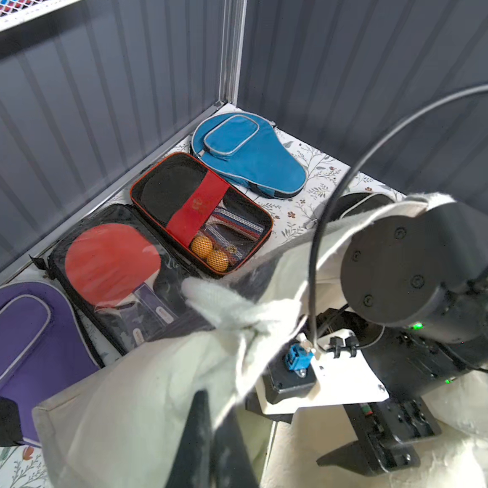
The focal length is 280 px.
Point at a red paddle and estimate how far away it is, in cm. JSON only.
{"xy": [112, 263], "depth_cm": 49.6}
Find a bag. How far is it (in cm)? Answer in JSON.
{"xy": [236, 144], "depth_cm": 63.4}
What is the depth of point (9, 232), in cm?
50.0
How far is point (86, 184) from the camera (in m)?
0.579
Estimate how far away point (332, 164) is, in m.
0.671
